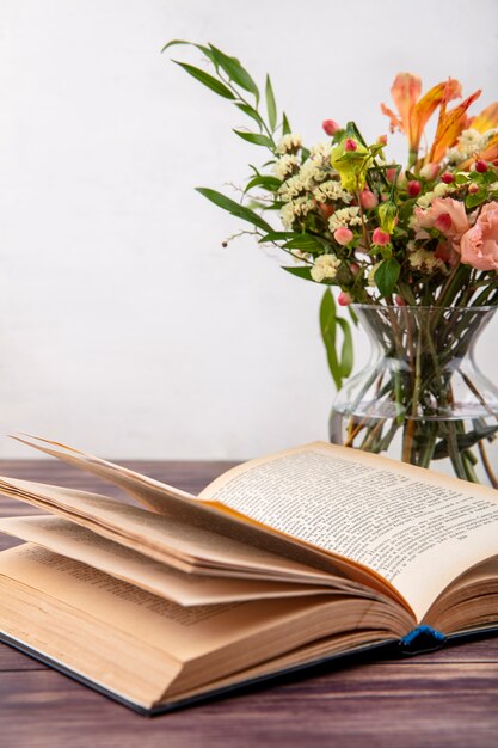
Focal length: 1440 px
How much distance separates the camera from the orange lily flower at (417, 105)?
1: 421.0 centimetres
2: 91.1 centimetres
3: 195.9 centimetres
2
Report the depth value at the pink flower at (443, 218).
1: 169.1 centimetres
2: 84.3 centimetres
2
Is the spot at (442, 461) less than 190 centimetres from the camera?
1: Yes
2: No
1
How far does the vase neck lie from the point of view of this shot?
1: 89.9 centimetres
2: 47.2 centimetres
3: 171.4 centimetres
4: 24.8 centimetres
1
